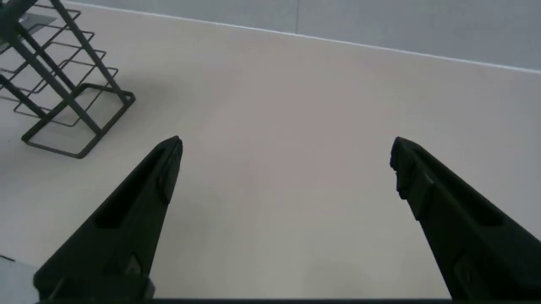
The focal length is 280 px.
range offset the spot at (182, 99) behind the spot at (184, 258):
15.6cm
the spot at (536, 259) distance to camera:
6.3cm
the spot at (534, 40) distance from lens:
48.3cm
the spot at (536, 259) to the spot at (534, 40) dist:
62.4cm
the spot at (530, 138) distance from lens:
42.8cm
